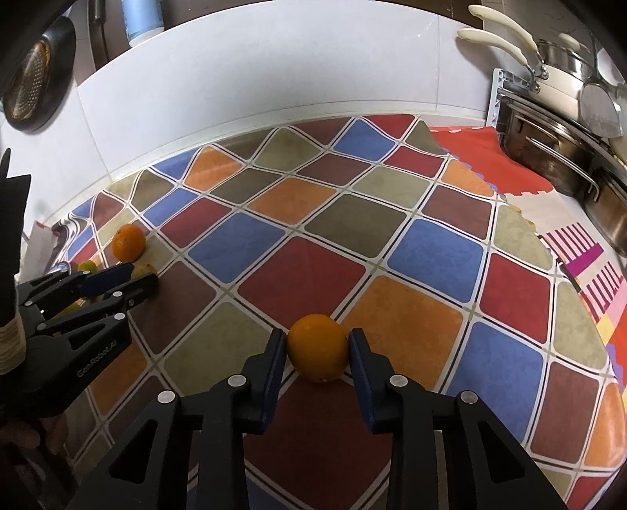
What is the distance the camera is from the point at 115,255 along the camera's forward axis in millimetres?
190

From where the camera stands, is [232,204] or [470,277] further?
[232,204]

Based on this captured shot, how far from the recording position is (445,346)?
12.6 cm

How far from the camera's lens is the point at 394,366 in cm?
12.4

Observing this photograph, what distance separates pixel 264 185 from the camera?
0.262m

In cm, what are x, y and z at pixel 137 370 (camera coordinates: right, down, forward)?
(-13.0, 7.3, 12.8)

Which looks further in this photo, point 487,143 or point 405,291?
point 487,143

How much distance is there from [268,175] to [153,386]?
25.4 centimetres

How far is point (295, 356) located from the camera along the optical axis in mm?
108

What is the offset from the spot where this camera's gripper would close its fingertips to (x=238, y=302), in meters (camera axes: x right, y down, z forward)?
(-0.056, -0.014, 0.033)

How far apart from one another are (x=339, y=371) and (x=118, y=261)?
267mm

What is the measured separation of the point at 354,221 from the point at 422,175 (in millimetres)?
125

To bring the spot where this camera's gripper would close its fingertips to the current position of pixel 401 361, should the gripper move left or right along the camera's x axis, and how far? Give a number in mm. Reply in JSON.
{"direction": "right", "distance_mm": 47}

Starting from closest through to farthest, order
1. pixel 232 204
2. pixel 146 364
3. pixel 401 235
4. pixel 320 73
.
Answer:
pixel 146 364
pixel 401 235
pixel 232 204
pixel 320 73

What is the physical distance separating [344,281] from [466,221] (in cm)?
13.8

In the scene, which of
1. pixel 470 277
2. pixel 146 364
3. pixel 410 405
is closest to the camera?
pixel 410 405

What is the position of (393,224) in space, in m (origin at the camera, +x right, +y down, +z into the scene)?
(0.066, -0.039, 0.199)

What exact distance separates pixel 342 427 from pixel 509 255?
19.2 centimetres

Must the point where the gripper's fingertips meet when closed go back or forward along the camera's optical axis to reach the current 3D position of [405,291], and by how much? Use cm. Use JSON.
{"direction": "forward", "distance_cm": 2.6}

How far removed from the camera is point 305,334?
109 millimetres

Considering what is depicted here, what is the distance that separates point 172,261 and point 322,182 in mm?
175

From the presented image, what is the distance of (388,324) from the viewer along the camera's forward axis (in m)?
0.141

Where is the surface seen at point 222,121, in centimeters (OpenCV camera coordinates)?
(-14.0, -22.0, 28.9)

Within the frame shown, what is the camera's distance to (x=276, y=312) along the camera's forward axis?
15.4 centimetres

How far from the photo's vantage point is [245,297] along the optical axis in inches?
6.46

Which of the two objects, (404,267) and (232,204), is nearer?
(404,267)

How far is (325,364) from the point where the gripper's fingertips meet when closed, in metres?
0.027
